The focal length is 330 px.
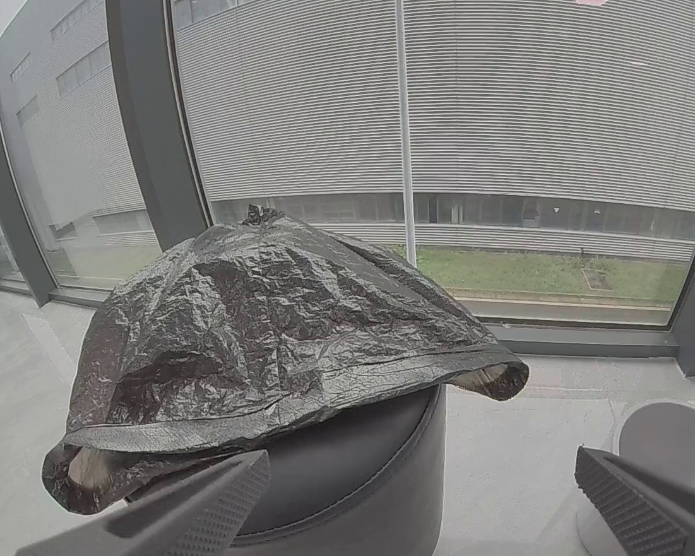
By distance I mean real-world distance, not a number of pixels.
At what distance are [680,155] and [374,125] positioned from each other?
726 mm

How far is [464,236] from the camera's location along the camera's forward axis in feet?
2.54

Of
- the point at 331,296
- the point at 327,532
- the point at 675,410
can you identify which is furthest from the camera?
the point at 675,410

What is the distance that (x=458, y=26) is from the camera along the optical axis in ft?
1.81

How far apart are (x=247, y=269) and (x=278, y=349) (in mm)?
75

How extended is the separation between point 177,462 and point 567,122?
2.692ft

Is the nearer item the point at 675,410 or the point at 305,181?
the point at 675,410

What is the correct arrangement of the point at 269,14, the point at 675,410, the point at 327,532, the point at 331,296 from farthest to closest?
the point at 269,14
the point at 675,410
the point at 331,296
the point at 327,532

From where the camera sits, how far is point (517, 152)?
0.63 m

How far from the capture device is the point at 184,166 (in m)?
0.89

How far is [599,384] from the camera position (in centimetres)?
63.0

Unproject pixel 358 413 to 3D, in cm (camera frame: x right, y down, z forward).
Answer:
(0.5, 8.6, 20.0)

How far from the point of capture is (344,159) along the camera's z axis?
2.568ft

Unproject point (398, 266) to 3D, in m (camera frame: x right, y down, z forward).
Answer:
(0.046, -0.010, 0.293)

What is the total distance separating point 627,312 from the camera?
2.290 ft

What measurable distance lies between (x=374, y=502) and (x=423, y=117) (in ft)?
2.35

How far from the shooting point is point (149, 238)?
1.13 meters

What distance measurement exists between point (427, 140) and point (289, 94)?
1.150ft

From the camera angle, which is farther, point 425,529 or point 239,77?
point 239,77

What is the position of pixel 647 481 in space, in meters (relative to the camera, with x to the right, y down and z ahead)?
(0.070, 0.050, 0.049)

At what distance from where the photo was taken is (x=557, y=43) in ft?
1.62

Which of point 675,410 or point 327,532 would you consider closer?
point 327,532

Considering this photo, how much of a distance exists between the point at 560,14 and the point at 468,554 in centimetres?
103.4
